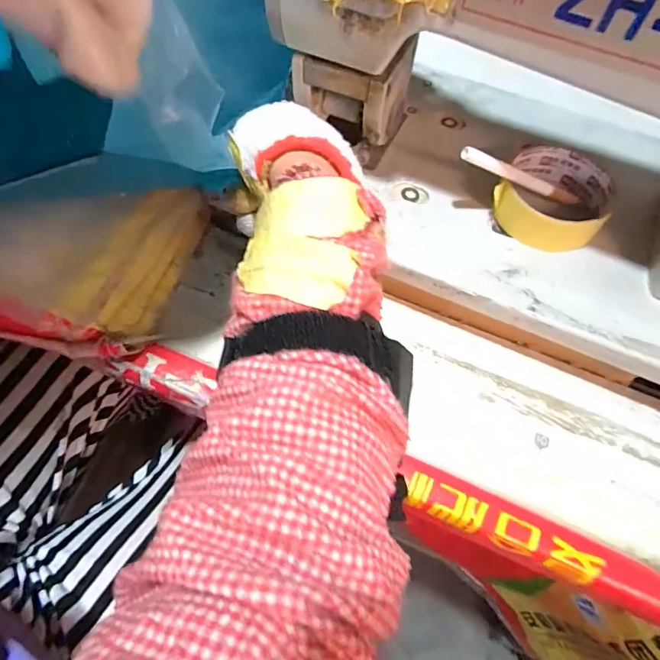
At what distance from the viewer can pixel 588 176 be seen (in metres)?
0.37

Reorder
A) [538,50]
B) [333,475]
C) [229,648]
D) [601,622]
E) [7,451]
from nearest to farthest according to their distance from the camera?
1. [229,648]
2. [333,475]
3. [538,50]
4. [7,451]
5. [601,622]

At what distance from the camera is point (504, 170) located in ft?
1.09

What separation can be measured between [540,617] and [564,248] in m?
0.55

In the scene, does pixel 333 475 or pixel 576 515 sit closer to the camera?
pixel 333 475

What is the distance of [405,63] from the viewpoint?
355 millimetres

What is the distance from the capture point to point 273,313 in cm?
20.8

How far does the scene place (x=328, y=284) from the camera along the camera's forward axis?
0.20 meters

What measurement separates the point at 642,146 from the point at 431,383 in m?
0.29

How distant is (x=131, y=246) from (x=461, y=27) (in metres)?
0.27

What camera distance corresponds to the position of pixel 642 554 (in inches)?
11.71

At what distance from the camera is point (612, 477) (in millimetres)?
324

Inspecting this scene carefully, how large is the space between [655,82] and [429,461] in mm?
249

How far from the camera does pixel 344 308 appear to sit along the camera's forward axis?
0.21 metres

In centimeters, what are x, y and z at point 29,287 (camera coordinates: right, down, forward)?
(-22.2, -3.1, 34.9)

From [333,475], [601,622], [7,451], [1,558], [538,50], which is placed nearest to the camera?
[333,475]

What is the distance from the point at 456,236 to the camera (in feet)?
1.15

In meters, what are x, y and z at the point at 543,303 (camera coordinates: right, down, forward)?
(0.148, -0.018, 0.327)

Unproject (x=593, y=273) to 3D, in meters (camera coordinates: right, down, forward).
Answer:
(0.190, -0.041, 0.341)

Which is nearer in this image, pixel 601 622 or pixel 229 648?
pixel 229 648

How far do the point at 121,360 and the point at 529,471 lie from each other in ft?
0.97

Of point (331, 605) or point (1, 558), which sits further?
point (1, 558)

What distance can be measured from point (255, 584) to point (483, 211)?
1.034 feet
